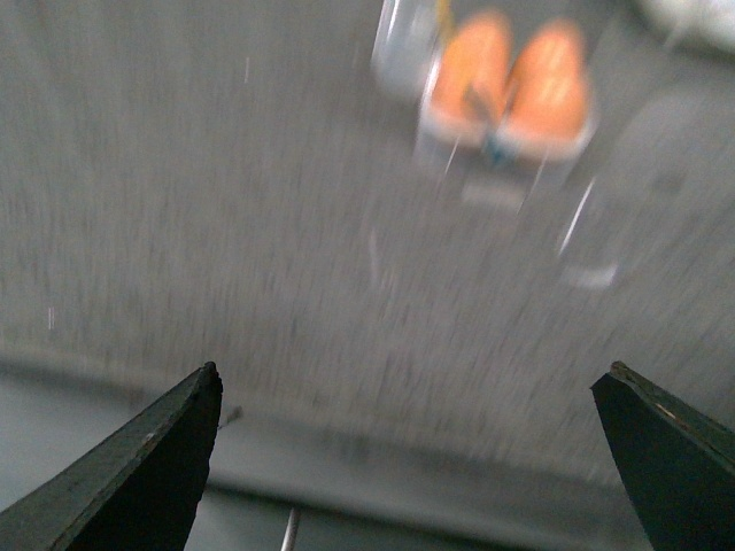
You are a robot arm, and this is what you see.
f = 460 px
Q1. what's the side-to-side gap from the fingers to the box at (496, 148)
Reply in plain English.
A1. My estimate is 0.063 meters to the right.

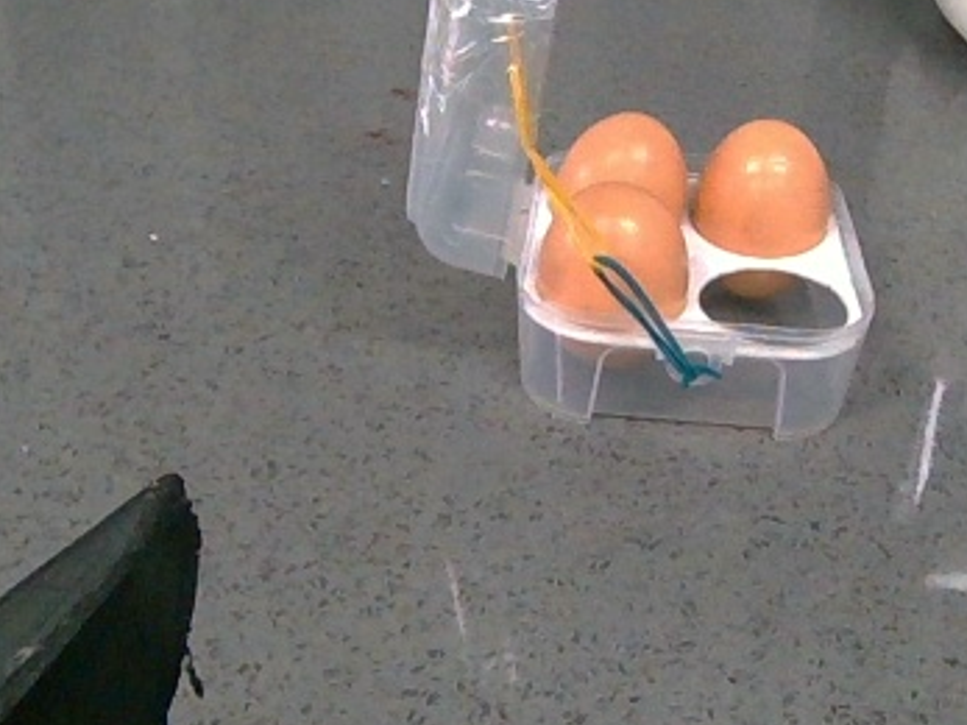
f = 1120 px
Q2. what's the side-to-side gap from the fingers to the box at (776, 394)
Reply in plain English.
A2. My estimate is 0.054 meters to the right.

